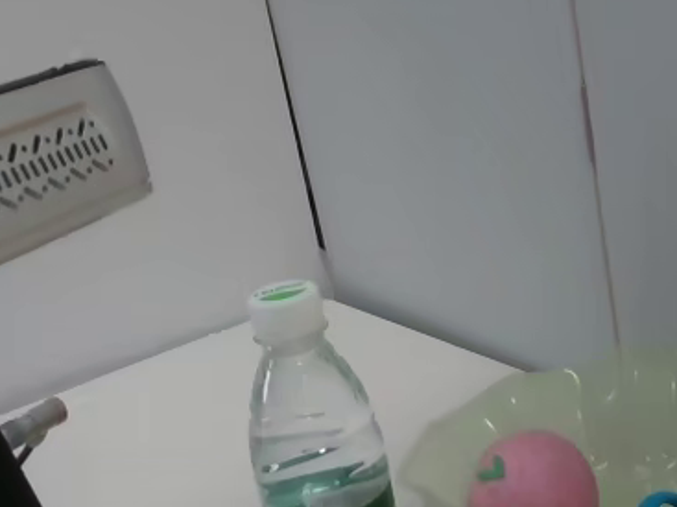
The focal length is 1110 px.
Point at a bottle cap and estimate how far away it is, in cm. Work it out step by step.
Location: (286, 312)
Edge pixels: (252, 319), (322, 302)
Size in pixels = sqrt((322 - 252)^2 + (319 - 302)^2) = 72 px
Physical size ≈ 3.1 cm
Depth = focal length * physical size / size in pixels = 1110 * 3.1 / 72 = 47.8 cm
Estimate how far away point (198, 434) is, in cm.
79.1
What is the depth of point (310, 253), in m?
1.025
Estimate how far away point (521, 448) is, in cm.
55.4
